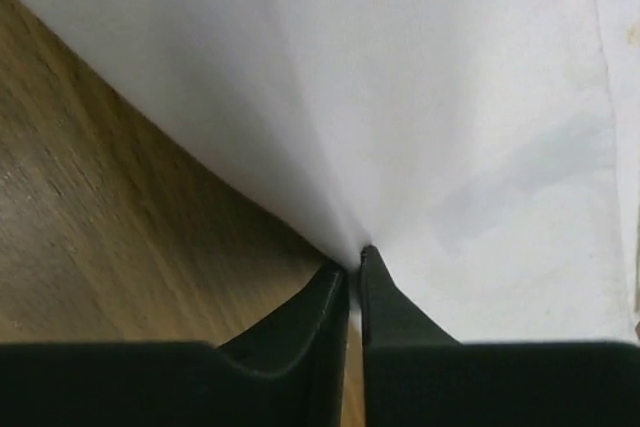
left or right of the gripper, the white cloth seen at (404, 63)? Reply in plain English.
For the white cloth seen at (404, 63), it's right.
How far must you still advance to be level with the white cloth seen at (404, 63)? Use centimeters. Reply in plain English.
Approximately 1.9 cm.
